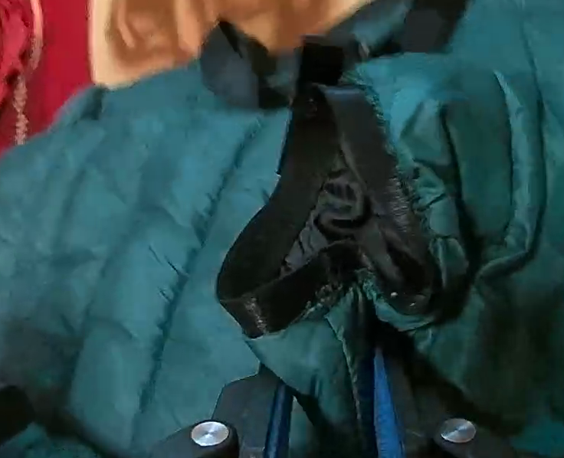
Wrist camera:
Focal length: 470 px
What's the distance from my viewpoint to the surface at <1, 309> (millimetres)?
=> I'd say 235 millimetres.
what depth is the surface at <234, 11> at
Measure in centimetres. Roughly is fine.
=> Approximately 29 centimetres.
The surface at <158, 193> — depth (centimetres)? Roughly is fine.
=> Around 20 centimetres.
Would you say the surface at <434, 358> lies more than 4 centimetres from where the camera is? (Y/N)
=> Y
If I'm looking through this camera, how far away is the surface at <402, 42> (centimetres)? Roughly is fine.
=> Depth: 20 centimetres.
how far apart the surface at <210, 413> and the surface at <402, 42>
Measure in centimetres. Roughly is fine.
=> It's about 17 centimetres.
